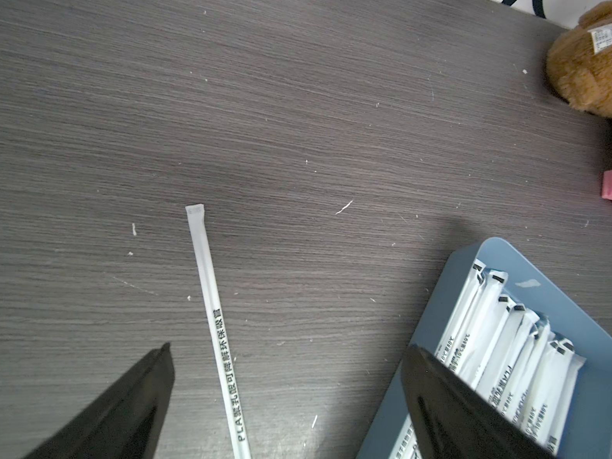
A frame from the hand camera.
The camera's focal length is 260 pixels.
Checking: how far is the blue-grey storage box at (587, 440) from my camera right now?
A: 33.8 cm
B: 23.4 cm

B

For a straight-on approach to the blue-grey storage box, what lateral and vertical repositioning does the gripper need first?
A: 27.6 cm left, 18.5 cm up
B: 27.6 cm left, 18.5 cm down
C: 27.6 cm right, 18.5 cm up
D: 27.6 cm right, 18.5 cm down

D

